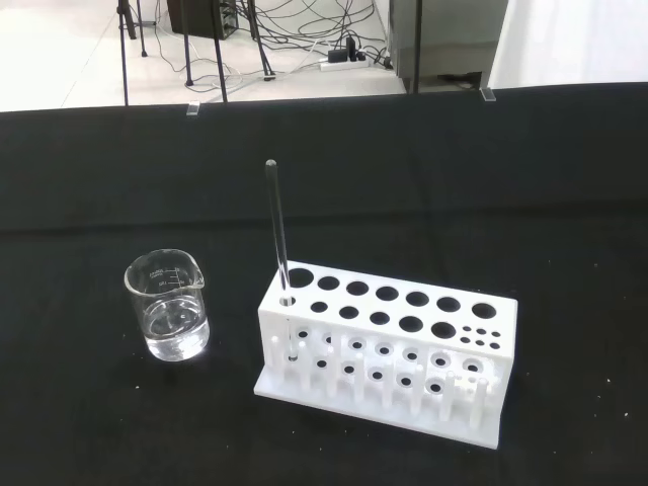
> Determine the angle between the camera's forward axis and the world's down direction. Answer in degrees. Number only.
49
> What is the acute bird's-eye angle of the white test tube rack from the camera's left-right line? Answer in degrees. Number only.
16
